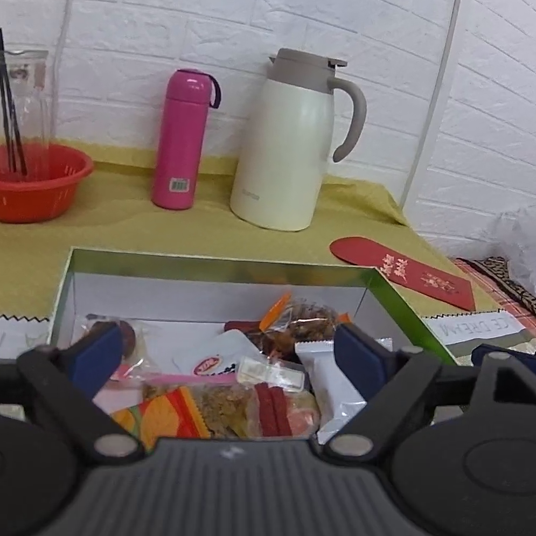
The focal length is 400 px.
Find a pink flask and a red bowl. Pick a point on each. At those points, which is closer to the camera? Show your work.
Pink flask: at (188, 92), depth ≈ 51.6 cm
Red bowl: at (8, 202), depth ≈ 41.7 cm
Depths: 41.7 < 51.6
Closer: red bowl
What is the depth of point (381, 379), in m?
0.101
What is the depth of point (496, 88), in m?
0.709
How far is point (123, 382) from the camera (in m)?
0.263
